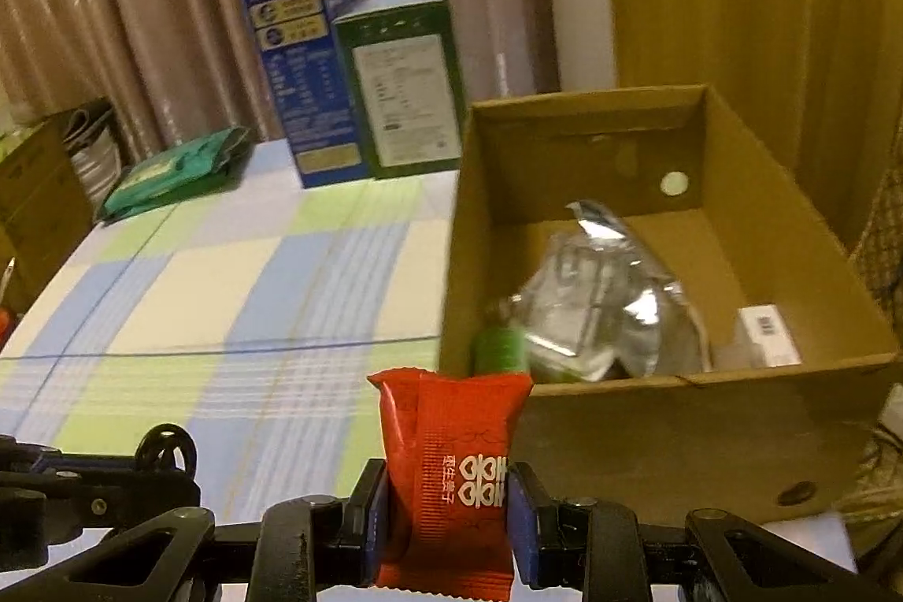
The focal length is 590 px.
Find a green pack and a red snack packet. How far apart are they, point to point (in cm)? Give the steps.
Green pack: pixel (205, 165), depth: about 73.0 cm
Red snack packet: pixel (446, 431), depth: about 14.2 cm
Difference in the image plane: about 41.4 cm
Depth difference = 73.0 - 14.2 = 58.8 cm
Distance = sqrt(difference in the image plane^2 + depth difference^2) = sqrt(41.4^2 + 58.8^2) = 71.9 cm
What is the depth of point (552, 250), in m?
0.40
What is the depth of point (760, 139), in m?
0.78
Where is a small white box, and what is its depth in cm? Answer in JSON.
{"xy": [761, 332], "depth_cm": 34.9}
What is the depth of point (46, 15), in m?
1.39
